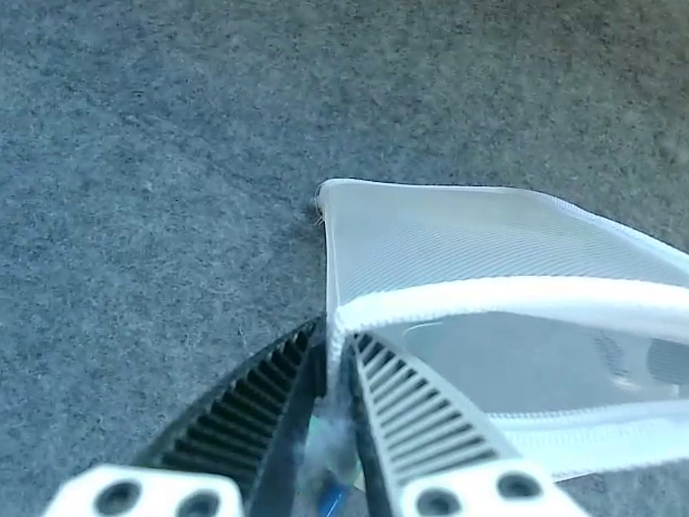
From the look of it, the spot at (518, 83) is 354 mm from the camera.
Seen from the camera, of the spot at (92, 39) and the spot at (304, 363) the further one is the spot at (92, 39).
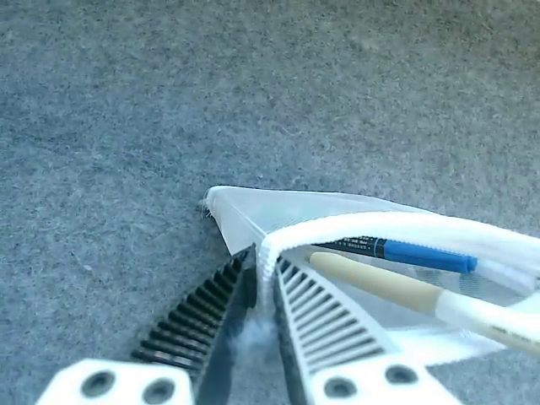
From the look of it, the spot at (172, 78) is 330 mm from the camera.
Seen from the camera, of the spot at (210, 51) and the spot at (55, 253) the further one is the spot at (210, 51).
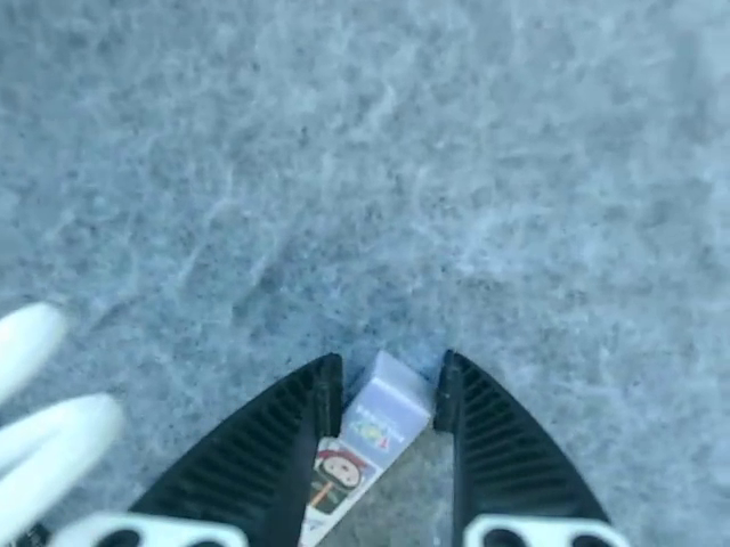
From the look of it, the small wrapped eraser seen at (376, 429) is 110 mm from the camera.
